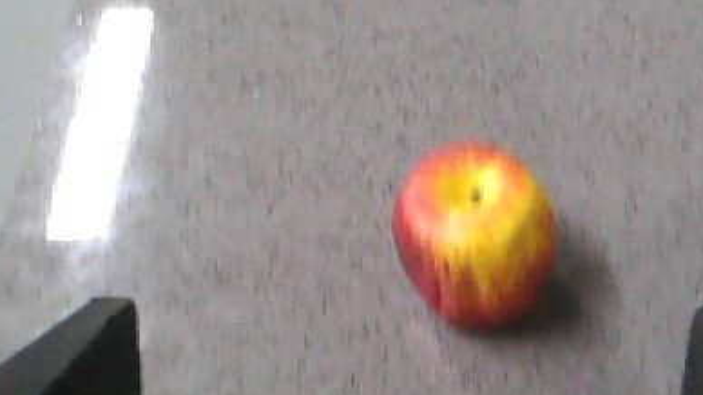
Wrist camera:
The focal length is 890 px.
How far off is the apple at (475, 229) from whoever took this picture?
37.0 centimetres

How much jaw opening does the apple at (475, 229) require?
7.8 centimetres

